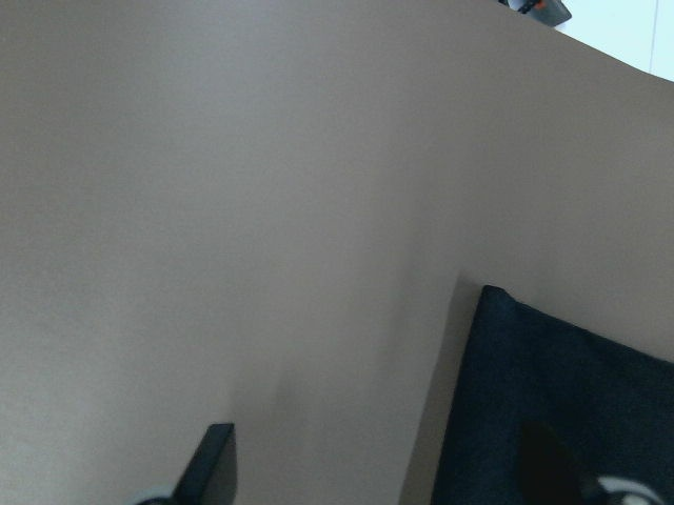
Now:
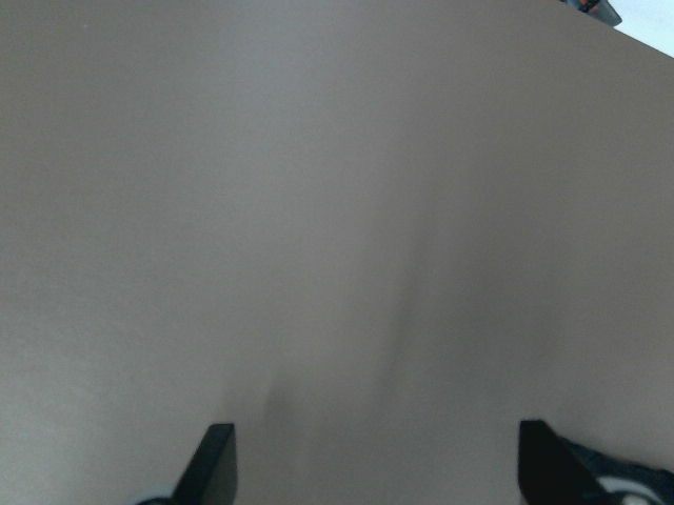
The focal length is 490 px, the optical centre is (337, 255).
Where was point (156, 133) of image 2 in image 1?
[80, 146]
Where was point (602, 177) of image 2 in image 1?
[539, 179]
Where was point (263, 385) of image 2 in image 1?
[186, 397]
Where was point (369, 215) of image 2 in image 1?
[298, 223]
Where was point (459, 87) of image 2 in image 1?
[395, 92]
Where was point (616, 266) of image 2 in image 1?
[550, 268]
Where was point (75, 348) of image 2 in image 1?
out of view
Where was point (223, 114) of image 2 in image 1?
[150, 124]
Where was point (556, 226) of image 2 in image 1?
[490, 230]
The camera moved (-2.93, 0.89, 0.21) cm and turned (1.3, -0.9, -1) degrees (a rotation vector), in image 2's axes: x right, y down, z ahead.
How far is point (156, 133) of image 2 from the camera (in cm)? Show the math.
In image 1: (80, 146)
Lens distortion: small
Corrected for the turn = (80, 146) rotated by (-1.3, 0.9, 1) degrees = (93, 154)
Parallax in x = 93 - 156 = -63 px
Pixels from centre = 93 - 337 = -244 px
Depth = (focal length * move right - pixels from centre * move ahead) / parallax = (490 * (-2.93) - (-244) * 0.21) / (-63) = (-1435.7 - (-51.24)) / (-63) = -1384.46 / (-63) = 22.0 cm
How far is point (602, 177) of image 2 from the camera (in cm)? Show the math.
In image 1: (539, 179)
Lens distortion: small
Corrected for the turn = (539, 179) rotated by (-1.3, 0.9, 1) degrees = (549, 193)
Parallax in x = 549 - 602 = -53 px
Pixels from centre = 549 - 337 = 212 px
Depth = (focal length * move right - pixels from centre * move ahead) / parallax = (490 * (-2.93) - 212 * 0.21) / (-53) = (-1435.7 - 44.52) / (-53) = -1480.22 / (-53) = 27.9 cm
